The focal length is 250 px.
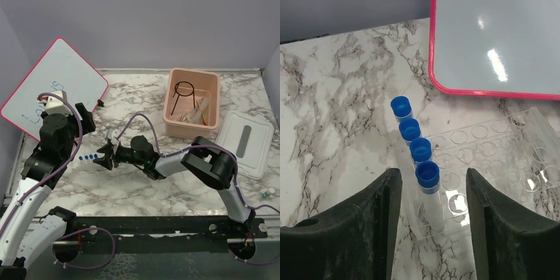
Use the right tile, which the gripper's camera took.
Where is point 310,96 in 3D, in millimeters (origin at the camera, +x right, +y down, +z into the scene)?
(-134, -52, 321)

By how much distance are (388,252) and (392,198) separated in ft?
0.080

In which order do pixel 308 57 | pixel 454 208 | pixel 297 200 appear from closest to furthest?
pixel 454 208
pixel 297 200
pixel 308 57

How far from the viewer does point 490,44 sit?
0.812ft

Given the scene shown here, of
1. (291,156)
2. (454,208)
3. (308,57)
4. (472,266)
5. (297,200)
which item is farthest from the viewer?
(308,57)

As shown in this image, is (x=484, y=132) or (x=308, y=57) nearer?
(x=484, y=132)

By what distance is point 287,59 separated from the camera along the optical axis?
1.233ft

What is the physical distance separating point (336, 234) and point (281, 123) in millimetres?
277

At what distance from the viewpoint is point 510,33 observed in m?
0.240

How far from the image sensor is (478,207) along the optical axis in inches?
3.81

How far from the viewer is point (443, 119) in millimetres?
272

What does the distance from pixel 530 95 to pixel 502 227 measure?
214mm

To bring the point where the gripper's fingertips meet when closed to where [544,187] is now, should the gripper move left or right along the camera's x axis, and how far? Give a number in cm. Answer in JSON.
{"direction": "right", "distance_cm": 10.1}

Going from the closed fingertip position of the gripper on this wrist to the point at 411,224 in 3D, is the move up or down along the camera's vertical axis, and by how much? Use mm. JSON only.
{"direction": "down", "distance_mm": 50}

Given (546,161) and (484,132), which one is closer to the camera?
(546,161)

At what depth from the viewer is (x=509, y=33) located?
0.790 feet

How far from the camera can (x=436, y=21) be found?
0.849 ft

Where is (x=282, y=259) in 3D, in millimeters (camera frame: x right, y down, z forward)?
(-25, 22, 48)

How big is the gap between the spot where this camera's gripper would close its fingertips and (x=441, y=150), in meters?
0.101

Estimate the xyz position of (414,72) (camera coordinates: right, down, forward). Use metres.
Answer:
(-0.006, -0.086, 0.324)

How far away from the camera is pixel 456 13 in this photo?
25.2cm

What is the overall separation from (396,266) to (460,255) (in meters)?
0.049

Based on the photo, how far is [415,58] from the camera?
342mm

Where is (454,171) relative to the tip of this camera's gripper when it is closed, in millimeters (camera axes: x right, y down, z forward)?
(24, 9, 84)

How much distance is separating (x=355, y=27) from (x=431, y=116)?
0.893 feet

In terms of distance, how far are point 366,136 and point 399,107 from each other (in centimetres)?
11.2

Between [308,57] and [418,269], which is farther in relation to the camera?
[308,57]
